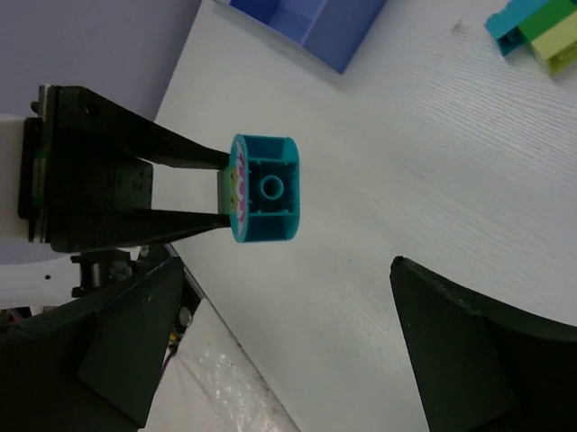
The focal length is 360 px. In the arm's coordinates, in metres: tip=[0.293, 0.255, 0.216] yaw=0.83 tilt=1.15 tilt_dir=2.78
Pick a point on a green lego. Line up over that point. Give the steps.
Green lego: pixel (545, 22)
Spot straight below the gripper: (445, 267)
Offset right in the image ≈ 0.092 m
Offset up in the image ≈ 0.175 m
Image right, in the arm's axes = (cos(yaw), sin(yaw)) = (cos(0.83), sin(0.83)) = (0.675, 0.738)
Image up, in the arm's axes = (-sin(yaw), cos(yaw)) = (-0.738, 0.675)
Move = offset right × image right + offset up × image up = 0.092 × (0.675, 0.738) + 0.175 × (-0.738, 0.675) = (-0.067, 0.186) m
Goal = tip + move = (0.293, 0.255) + (-0.067, 0.186) = (0.226, 0.441) m
Length of the move = √((-0.067)² + 0.186²) = 0.198 m
Lined up before moving (within 0.02 m)? 0.198 ≥ 0.02, so no
